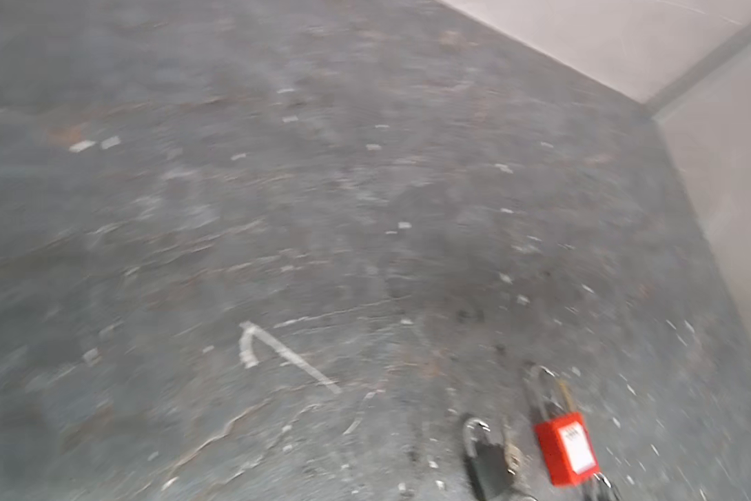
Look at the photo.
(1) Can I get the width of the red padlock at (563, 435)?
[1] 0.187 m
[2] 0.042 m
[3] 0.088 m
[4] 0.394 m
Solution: 2
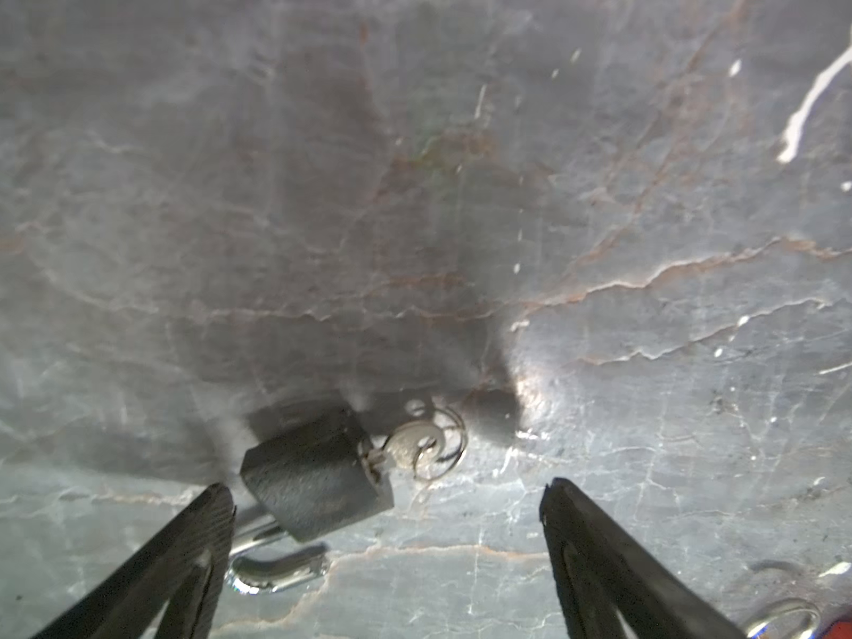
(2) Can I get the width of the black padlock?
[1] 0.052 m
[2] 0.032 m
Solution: 2
